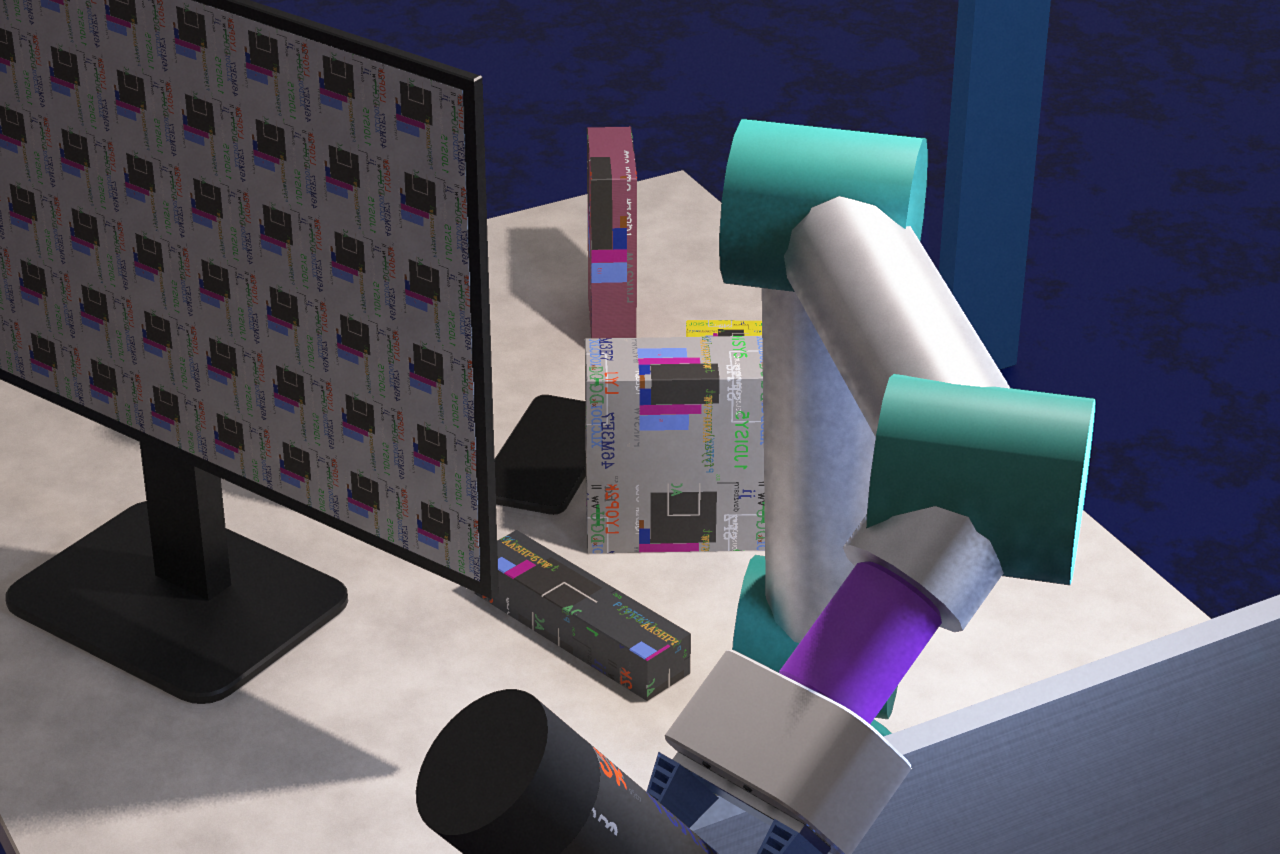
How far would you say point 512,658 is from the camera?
6.450 ft

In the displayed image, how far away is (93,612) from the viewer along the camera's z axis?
1.994 m

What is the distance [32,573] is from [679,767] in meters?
0.847

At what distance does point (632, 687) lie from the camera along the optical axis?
193.0 centimetres

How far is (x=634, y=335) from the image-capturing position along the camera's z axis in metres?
2.313

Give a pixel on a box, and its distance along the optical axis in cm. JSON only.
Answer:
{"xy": [589, 618], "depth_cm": 194.4}

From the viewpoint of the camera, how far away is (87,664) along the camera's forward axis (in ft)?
6.425

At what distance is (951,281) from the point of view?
3.780 metres

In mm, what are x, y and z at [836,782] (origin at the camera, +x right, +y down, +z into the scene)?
(93, 169, 1270)

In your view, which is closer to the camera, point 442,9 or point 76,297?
point 76,297

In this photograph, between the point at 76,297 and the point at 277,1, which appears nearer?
the point at 76,297

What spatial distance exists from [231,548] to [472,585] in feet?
1.097

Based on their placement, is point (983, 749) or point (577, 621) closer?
point (983, 749)

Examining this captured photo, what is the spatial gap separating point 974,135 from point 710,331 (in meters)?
1.452

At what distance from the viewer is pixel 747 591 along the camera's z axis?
173.6cm

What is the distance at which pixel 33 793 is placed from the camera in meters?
1.839

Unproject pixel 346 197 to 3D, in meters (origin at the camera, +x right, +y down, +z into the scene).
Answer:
(-0.186, -0.145, 1.696)

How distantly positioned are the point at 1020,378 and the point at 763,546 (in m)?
1.879
